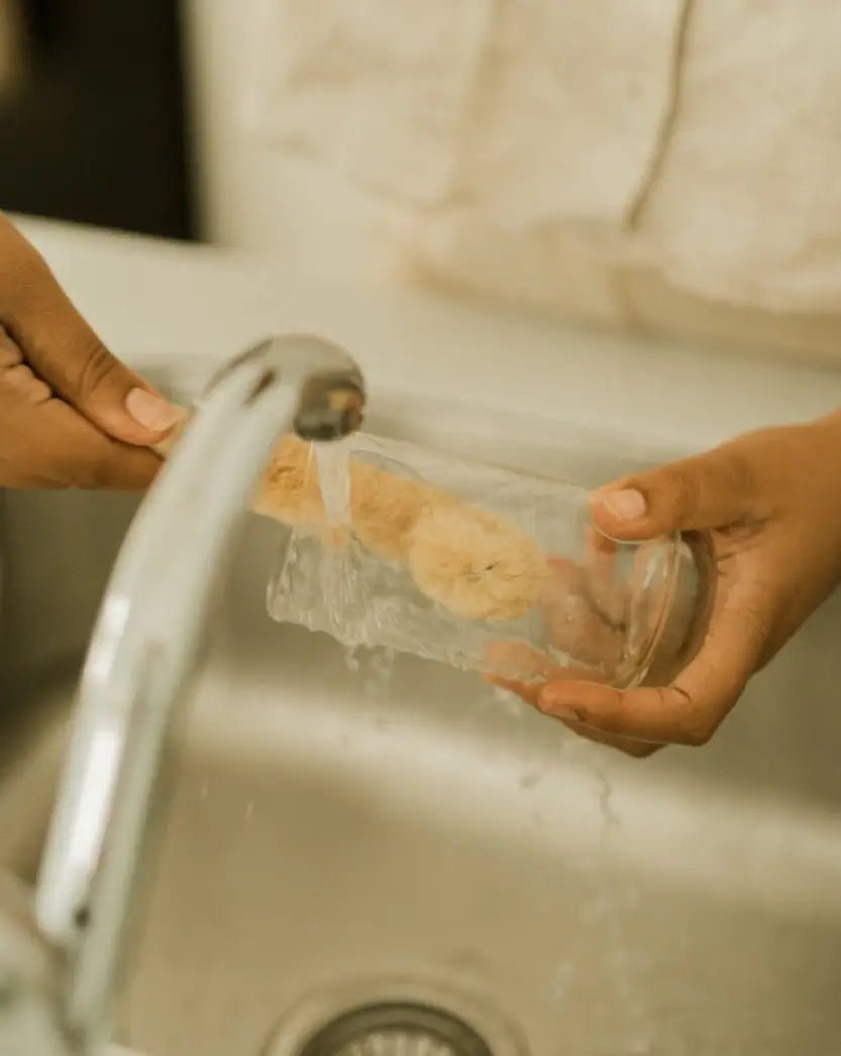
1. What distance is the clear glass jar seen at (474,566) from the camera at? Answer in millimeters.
Approx. 598mm.
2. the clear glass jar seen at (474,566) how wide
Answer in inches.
Approx. 2.6in.
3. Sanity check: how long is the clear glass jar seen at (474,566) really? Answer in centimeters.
Approx. 15.0cm.
